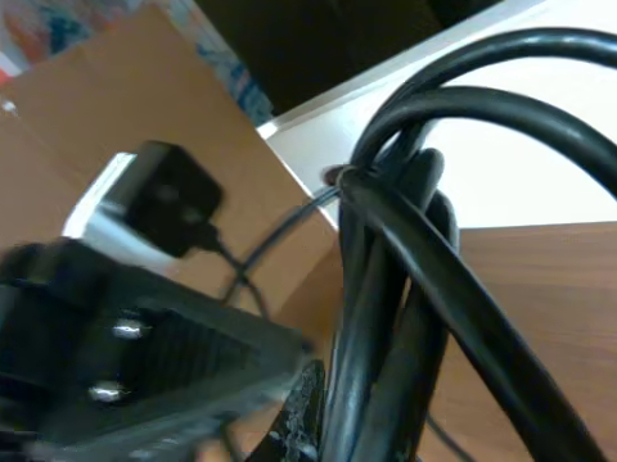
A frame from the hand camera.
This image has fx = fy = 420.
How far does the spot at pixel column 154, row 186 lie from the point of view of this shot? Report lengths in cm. 19.2 cm
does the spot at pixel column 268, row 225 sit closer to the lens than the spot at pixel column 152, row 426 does nope
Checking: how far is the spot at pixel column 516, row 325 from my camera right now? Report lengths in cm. 62.8 cm
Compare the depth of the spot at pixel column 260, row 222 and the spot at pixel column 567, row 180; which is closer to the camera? the spot at pixel column 567, row 180
